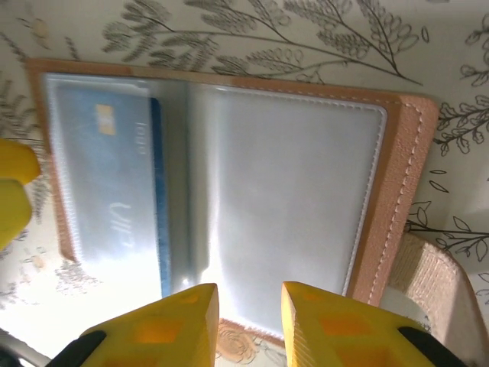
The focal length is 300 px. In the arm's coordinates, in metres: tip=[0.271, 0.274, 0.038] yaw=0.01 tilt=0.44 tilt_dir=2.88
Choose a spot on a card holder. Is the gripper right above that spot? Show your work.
Card holder: pixel (390, 191)
Where the gripper would land: (266, 271)
Error right in the picture ≈ 0.035 m
Error up in the picture ≈ 0.034 m
Picture right, in the arm's axes = (cos(yaw), sin(yaw)) = (cos(0.01), sin(0.01)) = (1.000, 0.010)
Picture up, in the arm's axes = (-sin(yaw), cos(yaw)) = (-0.010, 1.000)
Move = error right * picture right + error up * picture up = 0.035 * (1.000, 0.010) + 0.034 * (-0.010, 1.000) = (0.035, 0.034) m
New position = tip + move = (0.271, 0.274) + (0.035, 0.034) = (0.306, 0.308) m
Length of the move = sqrt(0.035^2 + 0.034^2) = 0.049 m
Lined up (within 0.02 m)? 0.049 >= 0.02, so no
